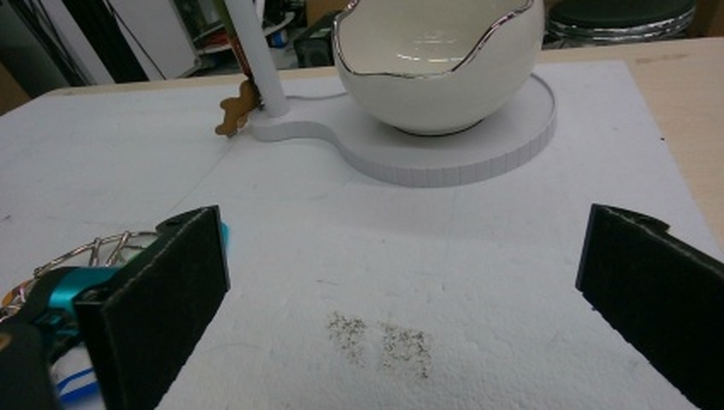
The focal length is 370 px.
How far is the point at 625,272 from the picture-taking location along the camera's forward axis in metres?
0.08

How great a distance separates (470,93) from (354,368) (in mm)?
157

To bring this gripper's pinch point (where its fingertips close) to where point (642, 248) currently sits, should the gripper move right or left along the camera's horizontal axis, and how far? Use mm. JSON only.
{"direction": "right", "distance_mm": 48}

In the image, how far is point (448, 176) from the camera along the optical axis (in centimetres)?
23.4

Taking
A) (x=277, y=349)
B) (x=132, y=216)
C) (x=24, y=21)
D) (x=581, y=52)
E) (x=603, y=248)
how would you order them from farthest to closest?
(x=24, y=21) → (x=581, y=52) → (x=132, y=216) → (x=277, y=349) → (x=603, y=248)

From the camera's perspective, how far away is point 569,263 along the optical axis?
0.18m

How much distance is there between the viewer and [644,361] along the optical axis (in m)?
0.14

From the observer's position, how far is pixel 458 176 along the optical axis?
233 millimetres

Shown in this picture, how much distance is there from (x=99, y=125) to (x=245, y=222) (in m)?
0.32

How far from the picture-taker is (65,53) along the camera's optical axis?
108.2 cm

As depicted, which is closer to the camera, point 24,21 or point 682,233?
point 682,233

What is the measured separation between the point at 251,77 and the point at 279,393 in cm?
26.0

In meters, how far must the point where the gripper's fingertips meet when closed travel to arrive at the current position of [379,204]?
0.13

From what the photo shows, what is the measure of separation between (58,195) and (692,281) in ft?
1.38

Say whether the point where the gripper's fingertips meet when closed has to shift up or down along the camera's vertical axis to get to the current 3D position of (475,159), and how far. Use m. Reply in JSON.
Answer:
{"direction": "up", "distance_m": 0.034}

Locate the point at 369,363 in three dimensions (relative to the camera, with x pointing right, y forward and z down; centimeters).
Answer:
(0.3, 16.2, 6.9)

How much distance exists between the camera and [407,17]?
0.913 feet

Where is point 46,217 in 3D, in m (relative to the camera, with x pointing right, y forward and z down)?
(-0.259, 0.304, 0.011)

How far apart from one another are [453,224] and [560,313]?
0.235 feet

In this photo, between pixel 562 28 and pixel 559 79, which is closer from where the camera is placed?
pixel 559 79

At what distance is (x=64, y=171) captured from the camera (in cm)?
36.4

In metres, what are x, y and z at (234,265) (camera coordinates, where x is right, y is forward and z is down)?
(-0.076, 0.221, 0.036)

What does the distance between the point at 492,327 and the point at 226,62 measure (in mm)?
2741

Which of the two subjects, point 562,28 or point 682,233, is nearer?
point 682,233

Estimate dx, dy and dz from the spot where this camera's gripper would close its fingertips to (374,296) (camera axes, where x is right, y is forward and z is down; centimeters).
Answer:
(-0.2, 7.4, 4.0)

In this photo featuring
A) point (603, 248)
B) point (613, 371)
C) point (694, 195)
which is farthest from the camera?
point (694, 195)

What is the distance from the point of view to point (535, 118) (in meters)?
0.26
